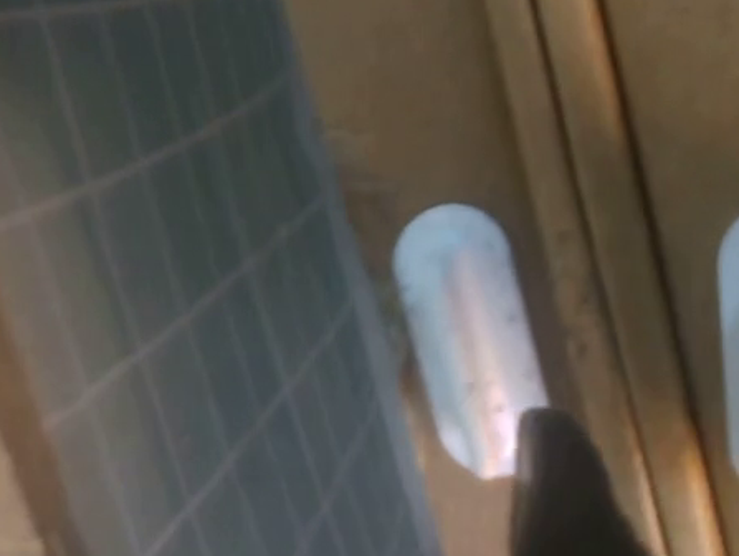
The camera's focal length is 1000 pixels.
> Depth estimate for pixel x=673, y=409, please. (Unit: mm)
Around 126 millimetres.
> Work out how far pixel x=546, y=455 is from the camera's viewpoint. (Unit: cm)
Around 9.5 centimetres.
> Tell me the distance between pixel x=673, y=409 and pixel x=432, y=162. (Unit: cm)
Around 4.3 centimetres.
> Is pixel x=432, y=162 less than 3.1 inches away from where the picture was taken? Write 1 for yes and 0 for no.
0
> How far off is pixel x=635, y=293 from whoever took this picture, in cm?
Around 12.3 centimetres.
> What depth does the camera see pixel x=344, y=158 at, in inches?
Around 5.3 inches.
